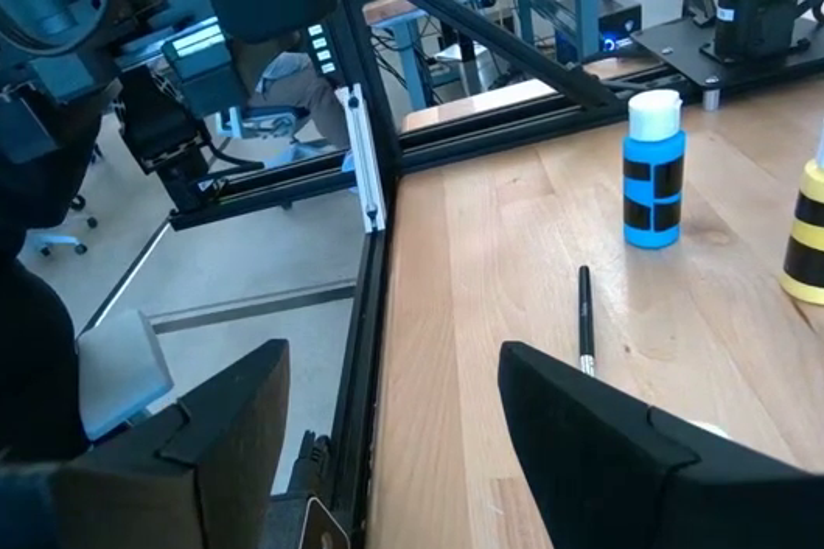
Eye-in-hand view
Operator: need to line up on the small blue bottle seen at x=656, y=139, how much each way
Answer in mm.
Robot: Right 171 millimetres and up 27 millimetres
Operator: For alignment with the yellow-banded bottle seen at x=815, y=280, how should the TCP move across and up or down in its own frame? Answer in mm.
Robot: Right 229 millimetres and down 38 millimetres
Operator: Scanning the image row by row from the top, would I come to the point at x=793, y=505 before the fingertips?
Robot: No
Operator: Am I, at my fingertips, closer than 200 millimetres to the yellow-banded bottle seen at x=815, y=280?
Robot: No
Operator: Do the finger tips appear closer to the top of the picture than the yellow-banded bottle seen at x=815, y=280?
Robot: No
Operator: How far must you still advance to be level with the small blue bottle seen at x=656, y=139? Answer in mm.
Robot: Roughly 215 millimetres
